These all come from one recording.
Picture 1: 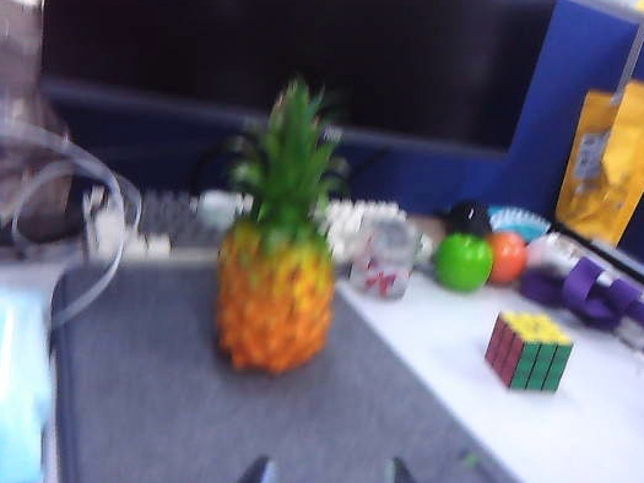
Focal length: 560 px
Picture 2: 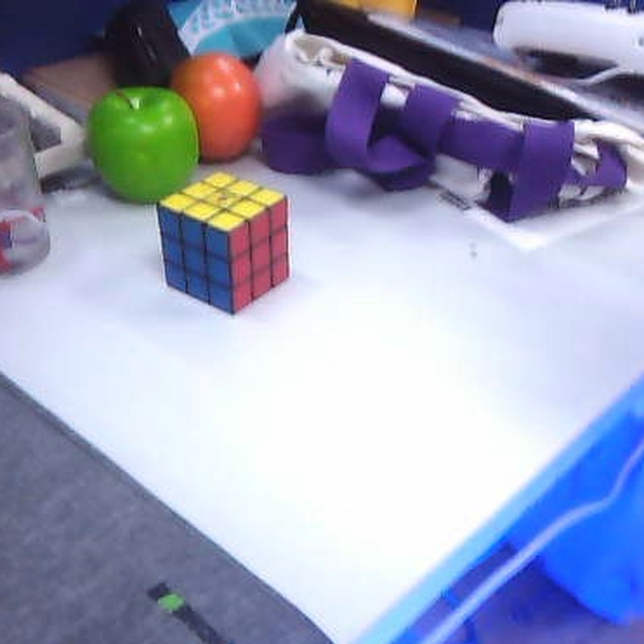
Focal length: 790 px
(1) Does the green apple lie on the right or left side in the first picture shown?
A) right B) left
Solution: A)
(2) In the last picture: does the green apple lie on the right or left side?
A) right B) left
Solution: B)
